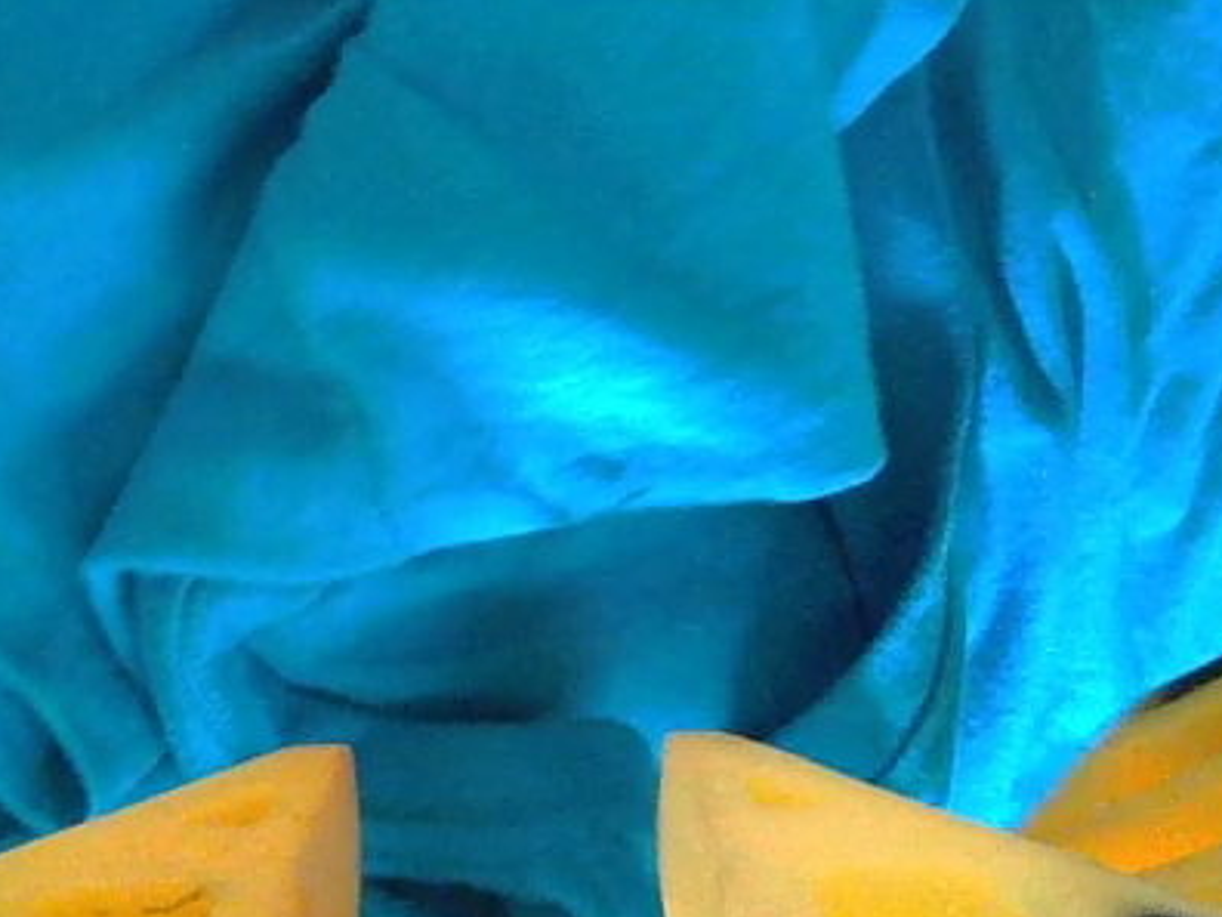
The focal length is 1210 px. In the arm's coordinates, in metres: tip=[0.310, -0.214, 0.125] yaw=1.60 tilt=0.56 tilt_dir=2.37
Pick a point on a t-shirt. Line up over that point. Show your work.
T-shirt: pixel (572, 236)
Spot straight below the gripper: (283, 585)
Offset right in the picture: about 0.032 m
Offset up in the picture: about 0.045 m
Picture right, in the arm's axes = (cos(yaw), sin(yaw)) = (cos(1.60), sin(1.60)) = (-0.029, 1.000)
Picture up, in the arm's axes = (-sin(yaw), cos(yaw)) = (-1.000, -0.029)
Move = offset right * picture right + offset up * picture up = 0.032 * (-0.029, 1.000) + 0.045 * (-1.000, -0.029) = (-0.046, 0.031) m
New position = tip + move = (0.310, -0.214) + (-0.046, 0.031) = (0.264, -0.183) m
Distance to move = sqrt((-0.046)^2 + 0.031^2) = 0.055 m
Lined up already (within 0.02 m)? 0.055 >= 0.02, so no
